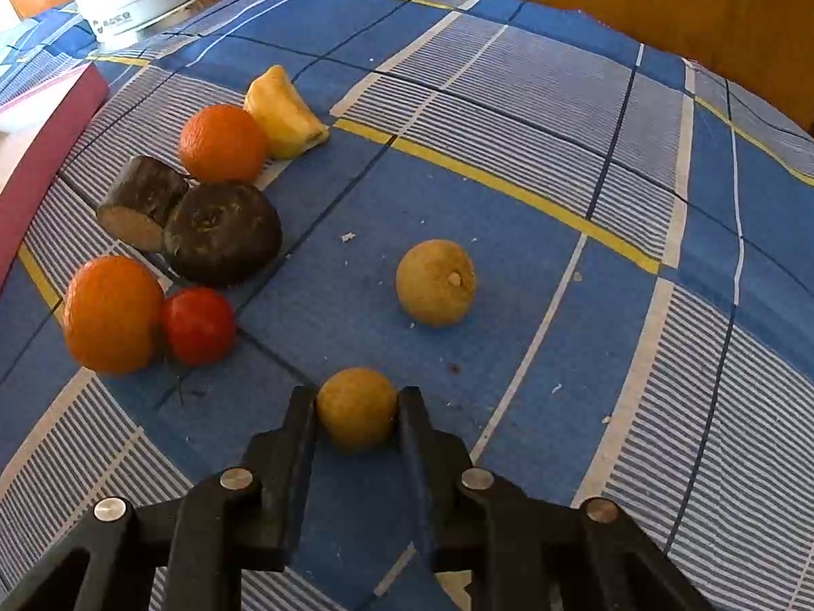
In camera coordinates, the dark brown round fruit located at (222, 231) has a depth of 142 millimetres.
The breadth of the dark brown round fruit located at (222, 231) is about 42 millimetres.
The small red fruit located at (195, 317) has a depth from the camera of 126 millimetres.
